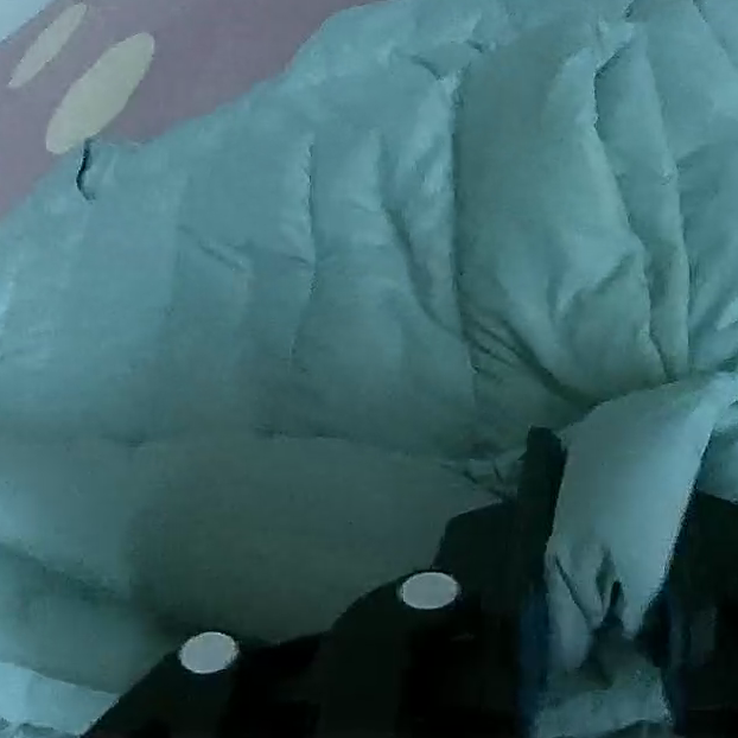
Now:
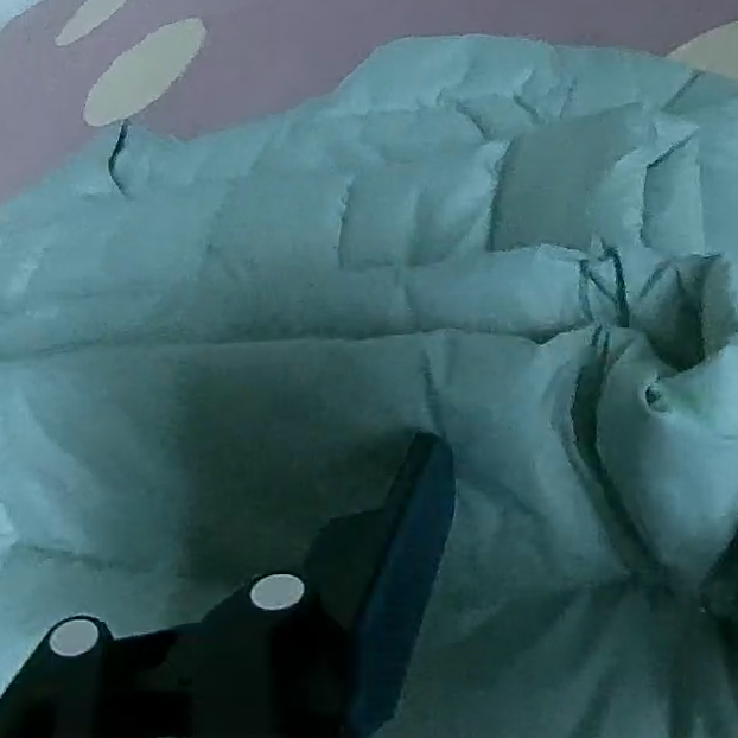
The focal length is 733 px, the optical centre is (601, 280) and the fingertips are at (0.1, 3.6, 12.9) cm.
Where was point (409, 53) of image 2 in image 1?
[356, 21]
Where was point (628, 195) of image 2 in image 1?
[578, 94]
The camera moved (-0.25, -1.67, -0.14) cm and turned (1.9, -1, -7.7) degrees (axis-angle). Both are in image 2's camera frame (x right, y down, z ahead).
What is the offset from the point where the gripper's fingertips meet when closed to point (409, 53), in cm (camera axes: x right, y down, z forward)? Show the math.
In image 1: (356, 21)
Lens distortion: too large to triangulate
Estimated depth: about 26.2 cm
Right of the camera: about -7.3 cm
Down from the camera: about -8.6 cm
Offset = (right, down, depth) - fingertips = (-7.3, -8.6, 26.2) - (0.1, 3.6, 12.9) = (-7.4, -12.2, 13.3) cm
Would closing now pinch that exact spot? no
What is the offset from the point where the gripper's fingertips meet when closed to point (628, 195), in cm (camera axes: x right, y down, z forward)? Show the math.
In image 1: (578, 94)
Lens distortion: small
Corrected for the turn = (578, 94) rotated by (-1.9, 1, 7.7) degrees = (614, 119)
Shift in y = 119 - 195 = -76 px
Pixels from centre = 119 - 280 = -161 px
Depth = (focal length * move down - pixels from centre * move ahead) / shift = (733 * (-1.67) - (-161) * (-0.14)) / (-76) = (-1224.11 - 22.54) / (-76) = -1246.65 / (-76) = 16.4 cm
Right of the camera = (x - centre x) * depth / focal length = (628 - 601) * 16.4 / 733 = 0.6 cm
Down from the camera = (y - centre y) * depth / focal length = (195 - 280) * 16.4 / 733 = -1.9 cm
Offset = (right, down, depth) - fingertips = (0.6, -1.9, 16.4) - (0.1, 3.6, 12.9) = (0.5, -5.5, 3.5) cm
Would closing now pinch that exact spot? no
